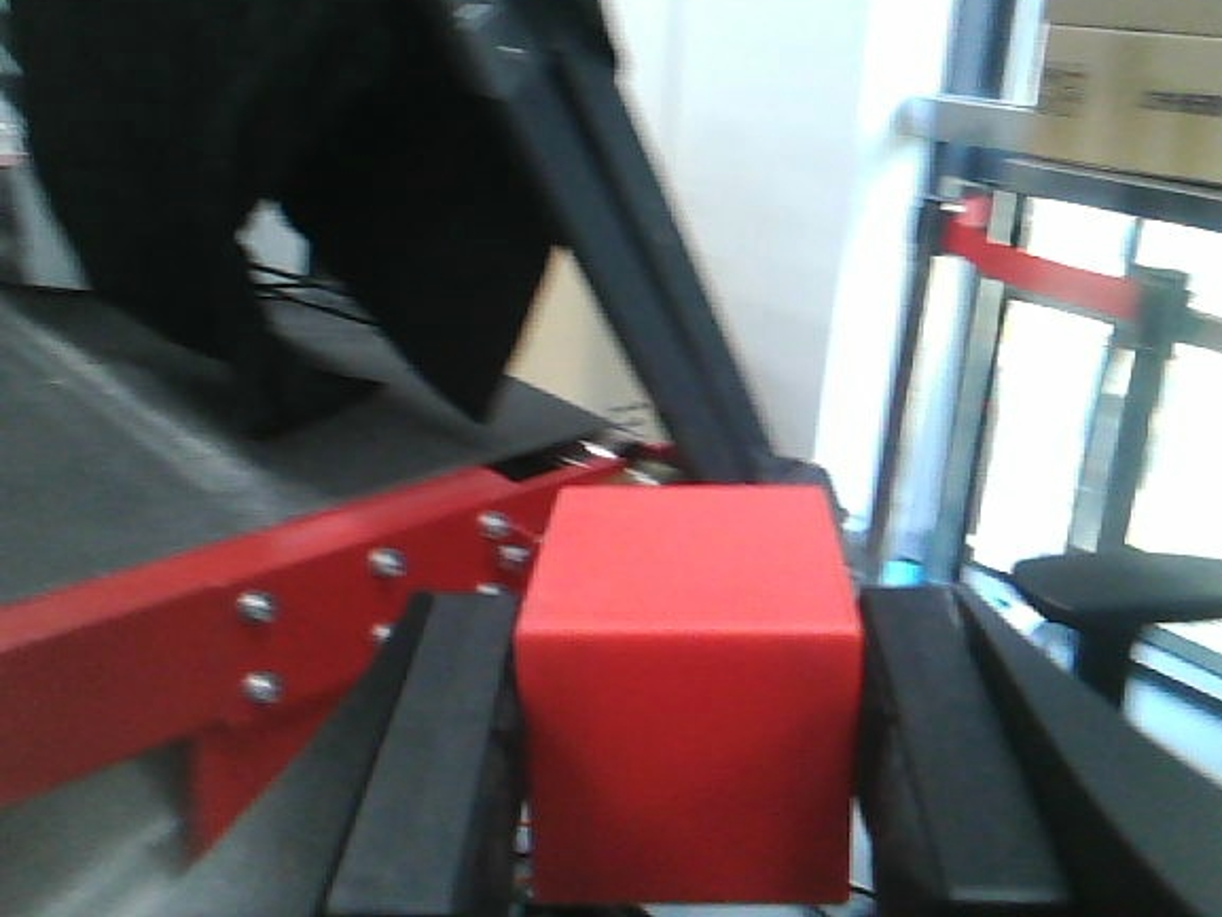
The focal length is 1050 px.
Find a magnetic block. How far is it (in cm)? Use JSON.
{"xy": [691, 693], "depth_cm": 9.4}
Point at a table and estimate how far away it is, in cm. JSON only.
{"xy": [316, 600], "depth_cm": 59.4}
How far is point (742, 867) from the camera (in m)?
0.099
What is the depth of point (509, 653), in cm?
9.5
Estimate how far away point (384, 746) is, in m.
0.084
